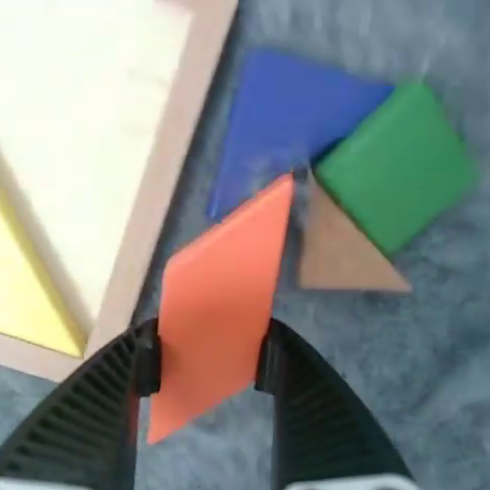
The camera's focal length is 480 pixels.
Moving the brown triangle near (345, 251) over to the orange parallelogram requires a horizontal shift in the frame to the left.
For the brown triangle near (345, 251) versus the green square in the camera frame, the vertical direction is down.
For the blue triangle near (290, 117) to end up where the brown triangle near (345, 251) is, the camera-frame move is 0.7 inches right, 1.5 inches down and 0.3 inches forward.
the on-screen vertical direction for getting the blue triangle near (290, 117) to the orange parallelogram is down
Horizontally in the image, the green square is, relative to the orange parallelogram, to the right.
